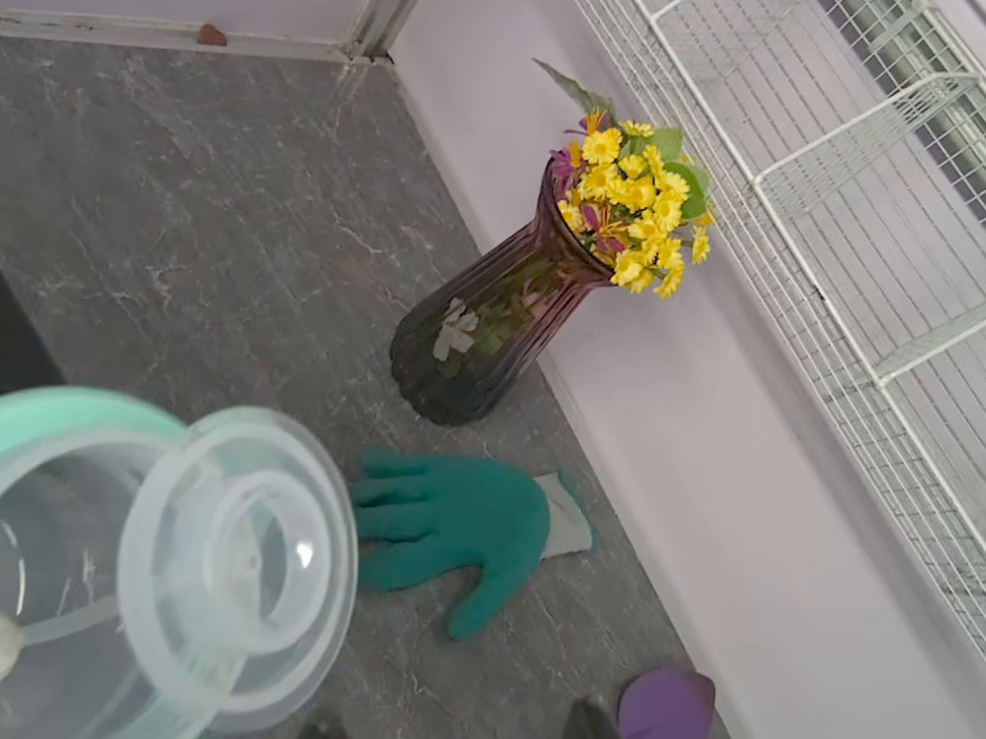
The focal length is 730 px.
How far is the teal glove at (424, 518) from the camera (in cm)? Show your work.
Actual size ≈ 14.5 cm
Endpoints: (359, 479), (527, 579)
Size in the image = √((527 − 359)² + (579 − 479)²) = 196 px
Distance from the camera = focal length × actual size / size in the image = 730 × 14.5 / 196 = 54.0 cm
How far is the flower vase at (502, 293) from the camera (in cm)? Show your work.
Actual size ≈ 7.5 cm
Endpoints: (471, 264), (550, 338)
Size in the image = √((550 − 471)² + (338 − 264)²) = 108 px
Distance from the camera = focal length × actual size / size in the image = 730 × 7.5 / 108 = 50.7 cm
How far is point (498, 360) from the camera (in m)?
0.543
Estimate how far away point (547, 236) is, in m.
0.463
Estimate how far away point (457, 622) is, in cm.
50.9
